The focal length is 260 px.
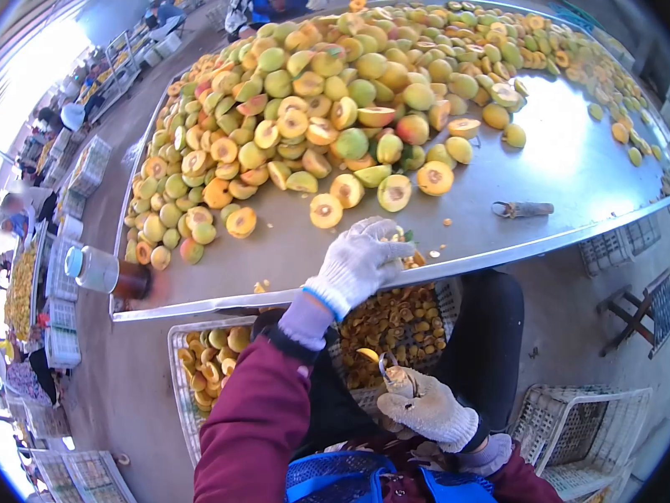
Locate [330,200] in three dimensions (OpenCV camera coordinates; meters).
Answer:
(-0.008, -0.090, 0.449)

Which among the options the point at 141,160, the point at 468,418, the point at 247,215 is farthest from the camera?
the point at 141,160

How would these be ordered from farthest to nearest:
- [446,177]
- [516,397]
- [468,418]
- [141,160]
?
[141,160]
[516,397]
[446,177]
[468,418]

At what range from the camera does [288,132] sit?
43.3 centimetres

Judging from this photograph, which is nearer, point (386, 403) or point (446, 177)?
point (386, 403)

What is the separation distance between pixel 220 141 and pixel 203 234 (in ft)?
0.673

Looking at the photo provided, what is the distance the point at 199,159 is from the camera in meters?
0.503

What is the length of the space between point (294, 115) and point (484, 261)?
414mm

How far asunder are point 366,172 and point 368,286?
21.2 cm

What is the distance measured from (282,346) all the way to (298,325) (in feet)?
0.105

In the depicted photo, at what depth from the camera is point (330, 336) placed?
0.365m

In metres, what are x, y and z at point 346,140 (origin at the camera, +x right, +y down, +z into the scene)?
(0.021, -0.199, 0.431)

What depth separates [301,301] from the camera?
1.030ft

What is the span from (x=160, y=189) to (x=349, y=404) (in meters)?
0.704

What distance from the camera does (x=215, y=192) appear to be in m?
0.494

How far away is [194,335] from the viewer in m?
0.658

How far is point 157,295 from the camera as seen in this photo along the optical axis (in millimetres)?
557

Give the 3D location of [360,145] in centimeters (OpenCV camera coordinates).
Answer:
(4.7, -19.1, 43.4)

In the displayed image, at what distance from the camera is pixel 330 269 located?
32.6cm

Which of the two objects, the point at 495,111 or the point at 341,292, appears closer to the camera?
the point at 341,292

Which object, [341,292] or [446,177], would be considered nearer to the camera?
[341,292]

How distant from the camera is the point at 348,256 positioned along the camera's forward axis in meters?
0.326

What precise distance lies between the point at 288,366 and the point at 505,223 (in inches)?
16.77
